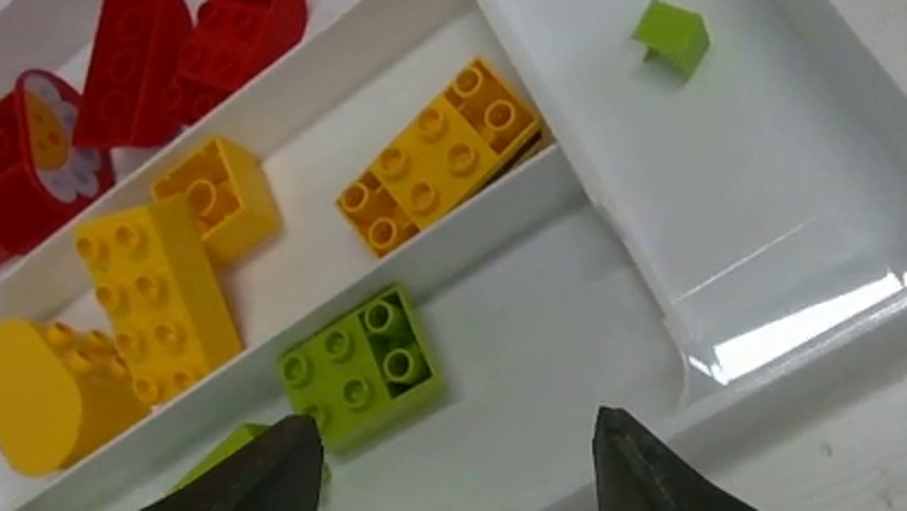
Sweeping your eyes across from the left edge, would the tray @ column 709, row 241 be seen after or before the midpoint?
=> After.
If a pan meant to centre the tray @ column 709, row 241 went the right way but far too far, which edge of the view would the tray @ column 709, row 241 drift toward, left or right?
=> Left.
Suppose the yellow square brick @ column 225, row 186 stays put and the green brick @ column 362, row 377 is blown away from it. Would the green brick @ column 362, row 377 drift to the right in the photo?
=> Yes.
If a tool sweeps the green brick @ column 362, row 377 leftward in the camera image, does the green brick @ column 362, row 377 get closer to the yellow square brick @ column 225, row 186?
=> Yes.
